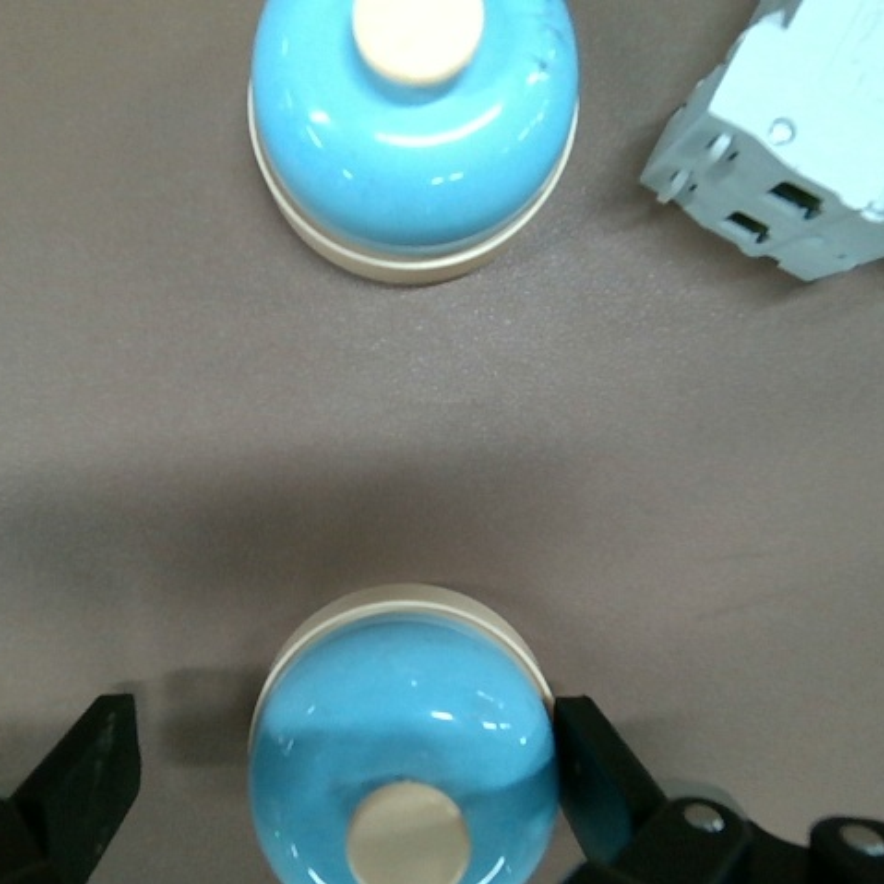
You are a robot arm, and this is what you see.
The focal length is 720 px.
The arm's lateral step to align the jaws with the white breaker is 79 mm to the right.
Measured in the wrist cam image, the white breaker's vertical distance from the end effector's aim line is 112 mm up.
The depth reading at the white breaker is 112 mm.
